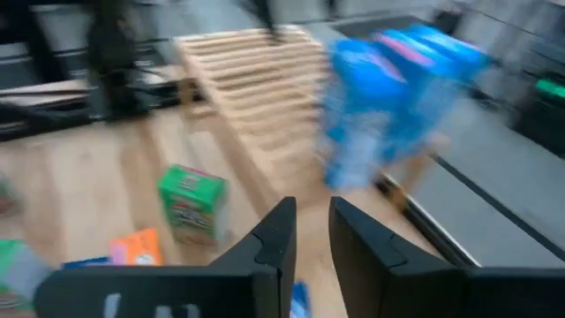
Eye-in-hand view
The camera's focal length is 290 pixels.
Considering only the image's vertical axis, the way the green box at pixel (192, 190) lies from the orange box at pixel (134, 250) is up.
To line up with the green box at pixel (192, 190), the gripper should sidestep left.
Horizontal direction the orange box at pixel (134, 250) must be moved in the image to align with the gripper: right.
